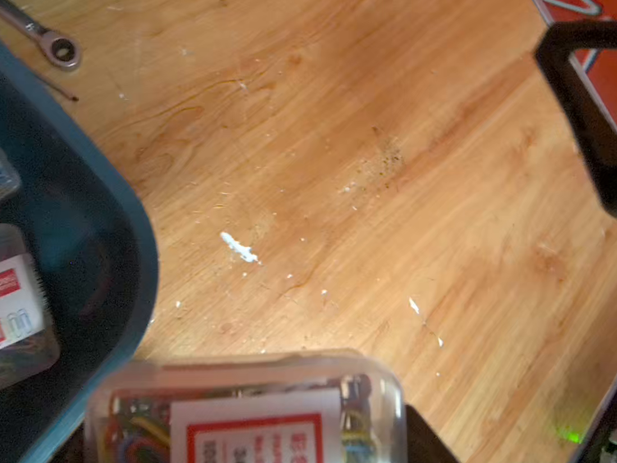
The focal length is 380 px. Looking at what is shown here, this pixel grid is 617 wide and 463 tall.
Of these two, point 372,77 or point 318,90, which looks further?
point 372,77

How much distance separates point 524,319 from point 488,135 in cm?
14.9

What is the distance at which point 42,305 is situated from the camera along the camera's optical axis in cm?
16.7

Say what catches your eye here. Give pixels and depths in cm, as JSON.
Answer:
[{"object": "storage box", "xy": [113, 213], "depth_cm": 15.6}, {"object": "paper-clip box", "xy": [247, 462], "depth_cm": 5.8}]

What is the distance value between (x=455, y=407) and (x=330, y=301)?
12.8 centimetres

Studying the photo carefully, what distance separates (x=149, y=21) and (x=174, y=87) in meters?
0.044

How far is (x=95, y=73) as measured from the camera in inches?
8.24

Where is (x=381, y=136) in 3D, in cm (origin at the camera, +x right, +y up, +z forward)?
(5.4, 7.0, 30.2)

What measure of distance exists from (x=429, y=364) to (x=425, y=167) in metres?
0.142

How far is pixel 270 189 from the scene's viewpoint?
0.841ft

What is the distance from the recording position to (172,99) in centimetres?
23.0

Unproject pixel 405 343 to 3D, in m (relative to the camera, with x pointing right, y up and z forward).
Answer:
(0.068, -0.076, 0.294)

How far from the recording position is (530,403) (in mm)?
342

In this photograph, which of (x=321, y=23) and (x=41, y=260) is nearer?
(x=41, y=260)

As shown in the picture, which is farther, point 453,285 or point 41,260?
point 453,285

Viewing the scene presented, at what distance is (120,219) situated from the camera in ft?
0.504

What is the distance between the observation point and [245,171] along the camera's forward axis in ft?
0.818

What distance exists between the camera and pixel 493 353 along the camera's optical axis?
0.330 metres
